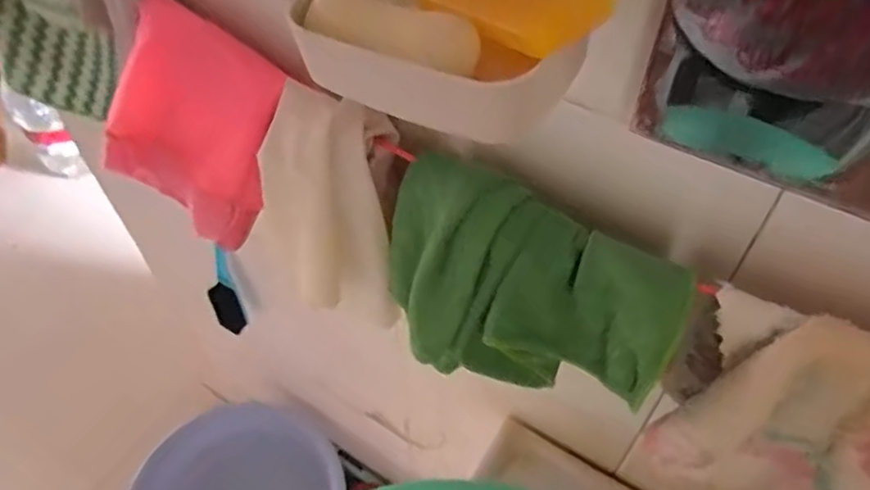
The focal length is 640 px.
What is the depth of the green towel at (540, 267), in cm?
37.4
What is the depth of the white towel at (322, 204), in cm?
41.0
